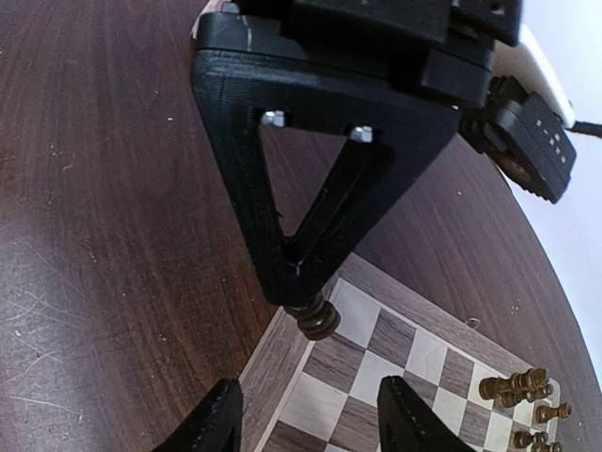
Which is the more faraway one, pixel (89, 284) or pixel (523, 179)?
Pixel (89, 284)
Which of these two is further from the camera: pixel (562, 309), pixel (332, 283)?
Pixel (562, 309)
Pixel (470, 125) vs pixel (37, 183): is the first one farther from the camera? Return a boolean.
False
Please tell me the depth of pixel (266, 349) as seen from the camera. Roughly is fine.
Around 16 centimetres
